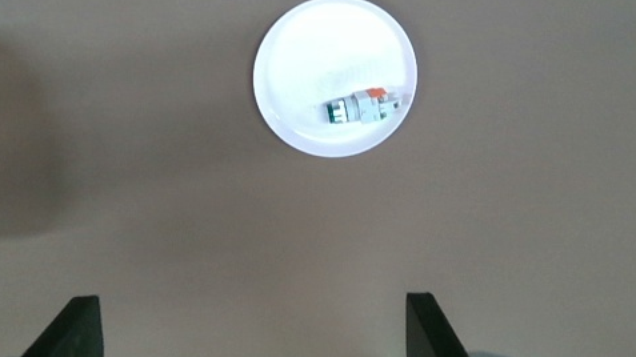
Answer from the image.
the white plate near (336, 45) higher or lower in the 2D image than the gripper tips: higher
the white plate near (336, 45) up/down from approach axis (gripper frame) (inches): 3.5 up
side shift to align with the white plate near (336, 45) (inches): 2.7 to the right
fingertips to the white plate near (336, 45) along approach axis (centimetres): 43.4
